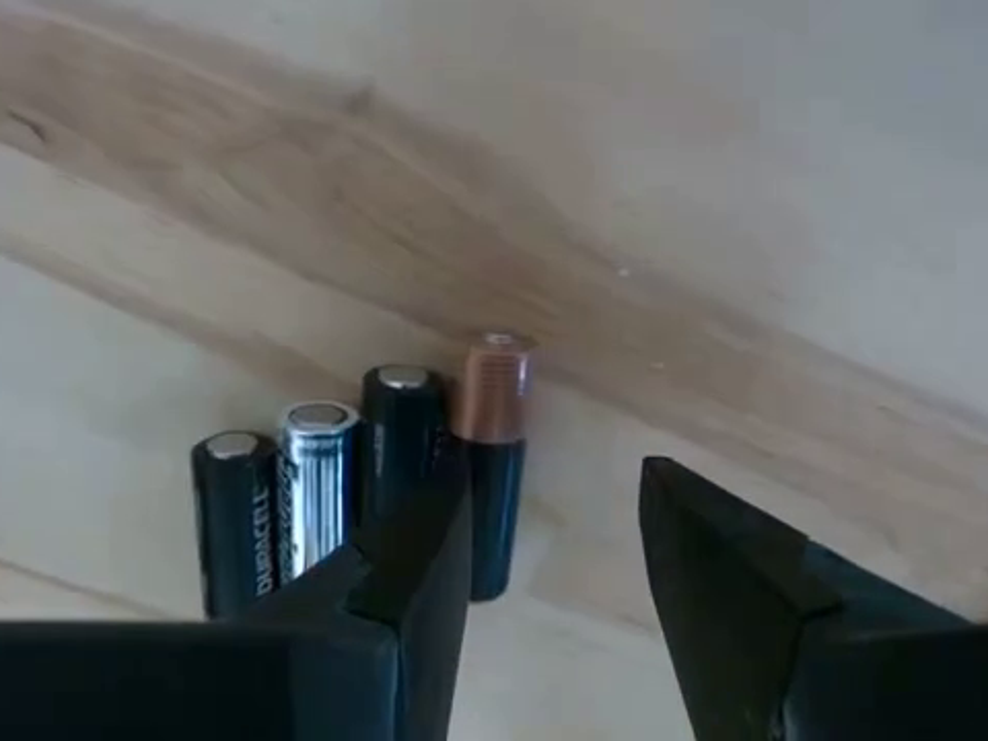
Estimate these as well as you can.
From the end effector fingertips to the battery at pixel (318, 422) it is 1.6 inches.
